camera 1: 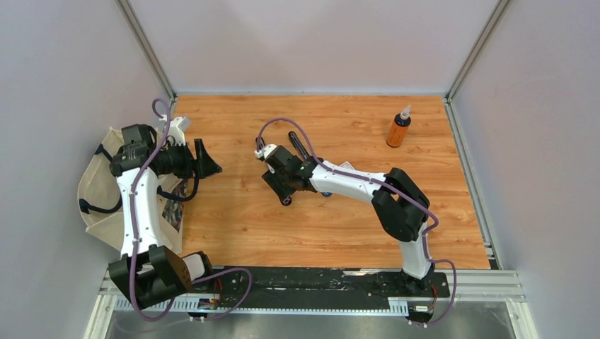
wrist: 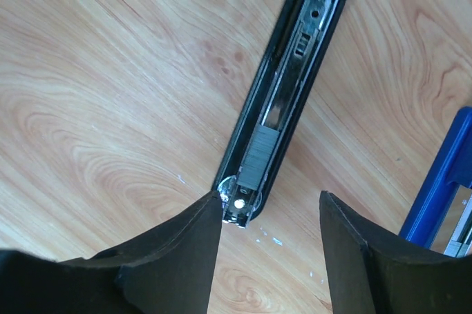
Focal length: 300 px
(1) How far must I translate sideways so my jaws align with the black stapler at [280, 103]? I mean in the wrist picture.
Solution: Right: 1.2 centimeters.
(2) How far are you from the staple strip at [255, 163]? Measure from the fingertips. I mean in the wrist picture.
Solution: About 4.1 centimeters.
